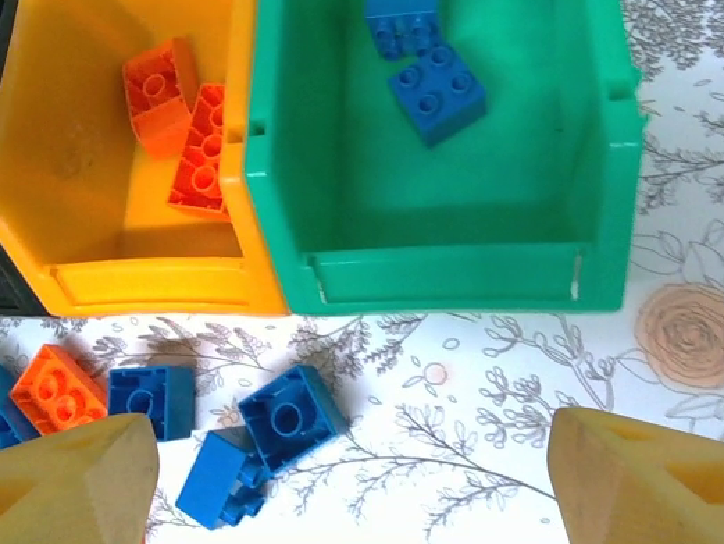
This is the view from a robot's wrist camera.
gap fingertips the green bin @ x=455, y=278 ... 10.6 cm
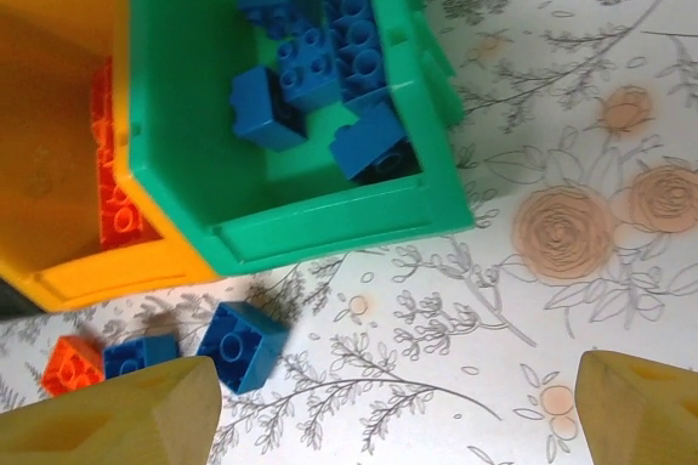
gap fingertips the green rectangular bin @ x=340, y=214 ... 10.1 cm
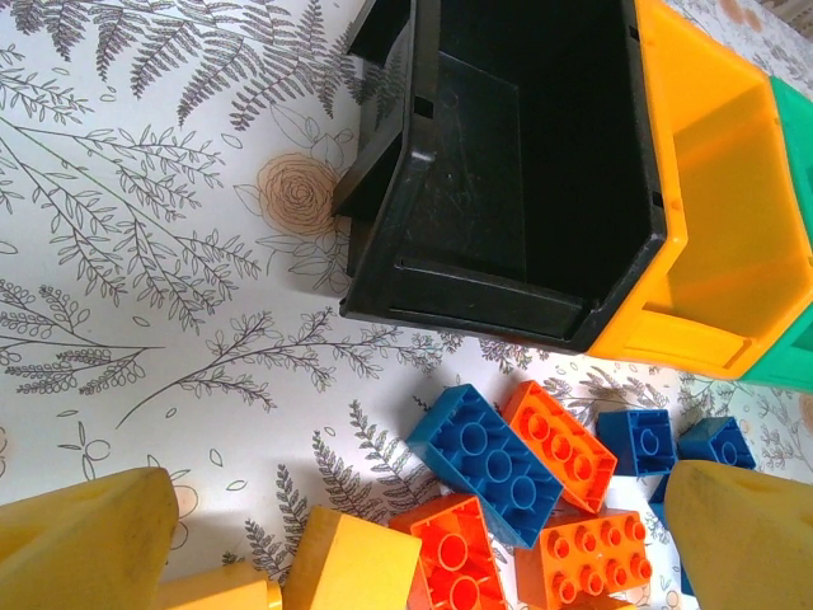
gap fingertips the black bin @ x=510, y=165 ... 22.5 cm
